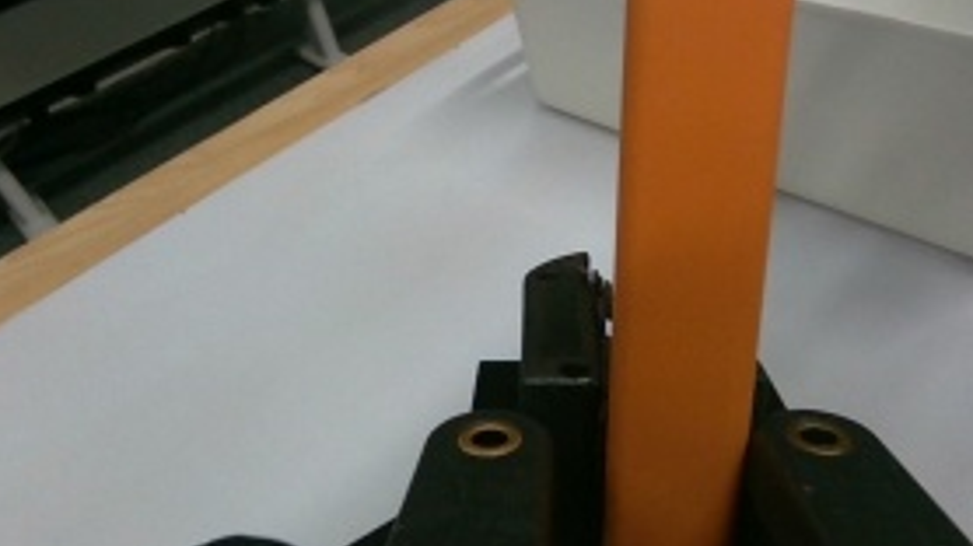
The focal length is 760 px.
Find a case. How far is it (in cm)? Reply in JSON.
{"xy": [691, 309], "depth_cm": 7.0}
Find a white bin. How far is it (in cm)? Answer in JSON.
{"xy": [932, 99], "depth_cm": 25.6}
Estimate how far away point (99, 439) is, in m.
0.297
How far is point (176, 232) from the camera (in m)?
0.388
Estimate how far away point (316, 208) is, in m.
0.385
